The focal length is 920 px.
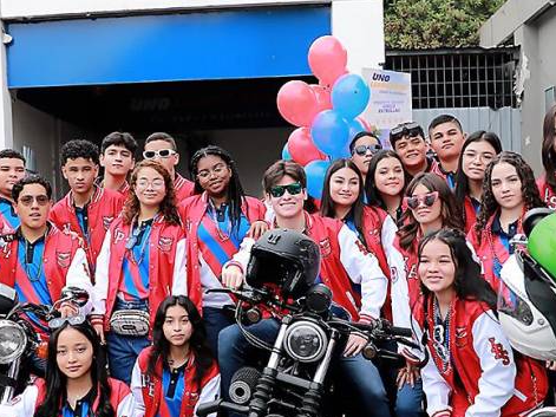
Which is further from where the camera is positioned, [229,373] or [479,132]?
[479,132]

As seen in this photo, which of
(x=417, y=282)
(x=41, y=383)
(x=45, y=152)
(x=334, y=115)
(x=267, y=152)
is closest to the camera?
(x=41, y=383)

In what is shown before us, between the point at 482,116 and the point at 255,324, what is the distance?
12697 mm

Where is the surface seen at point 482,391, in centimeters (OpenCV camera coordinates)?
(83, 75, 372)

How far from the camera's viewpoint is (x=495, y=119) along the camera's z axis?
16.1 meters

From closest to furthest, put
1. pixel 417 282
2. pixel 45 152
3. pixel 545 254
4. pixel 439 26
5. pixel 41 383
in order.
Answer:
pixel 545 254, pixel 41 383, pixel 417 282, pixel 45 152, pixel 439 26

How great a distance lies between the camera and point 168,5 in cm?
1201

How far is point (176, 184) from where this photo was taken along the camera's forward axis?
5.45 meters

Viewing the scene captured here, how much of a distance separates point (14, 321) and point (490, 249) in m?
2.19

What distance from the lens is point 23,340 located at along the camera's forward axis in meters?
3.60

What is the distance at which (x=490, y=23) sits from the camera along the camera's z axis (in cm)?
1817

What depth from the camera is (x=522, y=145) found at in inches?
624

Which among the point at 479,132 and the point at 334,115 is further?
the point at 334,115

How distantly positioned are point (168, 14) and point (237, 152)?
7.27 m

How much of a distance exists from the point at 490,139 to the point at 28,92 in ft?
31.9

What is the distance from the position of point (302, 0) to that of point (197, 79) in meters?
1.72

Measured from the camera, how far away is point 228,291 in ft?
12.5

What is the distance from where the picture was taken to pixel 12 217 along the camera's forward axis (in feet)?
17.7

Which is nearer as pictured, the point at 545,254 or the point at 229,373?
the point at 545,254

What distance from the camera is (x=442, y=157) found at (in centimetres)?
575

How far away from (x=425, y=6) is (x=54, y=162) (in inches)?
489

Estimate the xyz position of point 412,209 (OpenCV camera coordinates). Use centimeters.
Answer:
(66, 1, 457)

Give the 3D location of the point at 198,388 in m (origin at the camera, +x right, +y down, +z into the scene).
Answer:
(-0.37, 0.84, 4.22)
